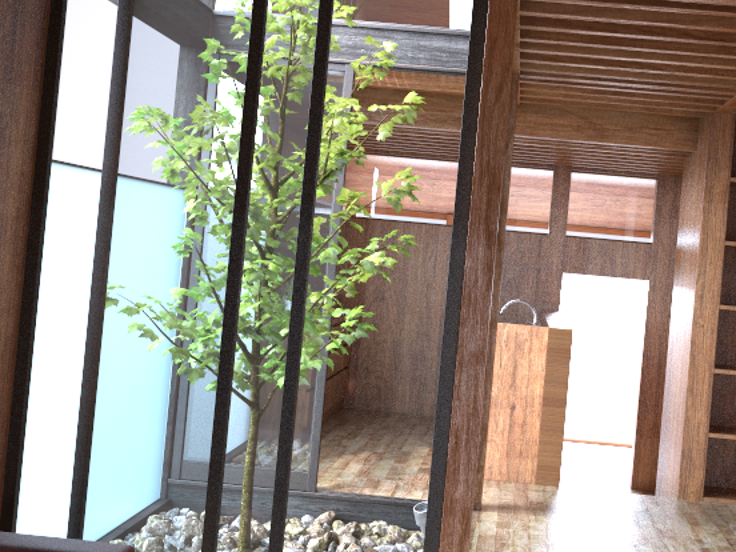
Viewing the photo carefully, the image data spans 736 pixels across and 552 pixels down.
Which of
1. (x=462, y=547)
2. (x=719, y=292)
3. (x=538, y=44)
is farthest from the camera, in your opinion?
(x=719, y=292)

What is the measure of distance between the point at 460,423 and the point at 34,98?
6.16 feet

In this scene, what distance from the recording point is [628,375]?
37.8 feet

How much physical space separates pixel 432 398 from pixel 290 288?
545cm

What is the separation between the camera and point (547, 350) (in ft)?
22.9

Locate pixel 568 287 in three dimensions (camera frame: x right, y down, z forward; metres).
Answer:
(1.99, 0.11, 11.60)

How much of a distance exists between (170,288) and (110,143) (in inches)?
22.1

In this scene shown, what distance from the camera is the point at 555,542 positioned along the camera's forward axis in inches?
221

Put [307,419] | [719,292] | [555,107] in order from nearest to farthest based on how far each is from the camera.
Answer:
[307,419] → [719,292] → [555,107]

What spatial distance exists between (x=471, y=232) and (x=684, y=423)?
3.30m

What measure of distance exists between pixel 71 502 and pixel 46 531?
0.14 metres

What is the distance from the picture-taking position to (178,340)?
4274 mm

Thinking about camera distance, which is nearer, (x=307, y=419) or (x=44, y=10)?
(x=44, y=10)

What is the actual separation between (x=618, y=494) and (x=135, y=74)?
402 cm

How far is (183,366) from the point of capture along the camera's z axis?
427cm

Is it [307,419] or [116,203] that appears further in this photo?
[307,419]

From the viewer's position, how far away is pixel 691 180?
7.38m

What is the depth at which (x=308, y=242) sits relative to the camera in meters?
4.24

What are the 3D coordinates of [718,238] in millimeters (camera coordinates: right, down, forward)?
(2063, -222, 6820)

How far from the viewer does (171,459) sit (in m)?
4.28

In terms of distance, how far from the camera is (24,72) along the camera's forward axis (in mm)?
4153

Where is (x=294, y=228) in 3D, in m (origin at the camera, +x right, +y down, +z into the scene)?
(-0.26, -0.17, 4.27)

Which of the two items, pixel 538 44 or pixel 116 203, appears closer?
pixel 116 203
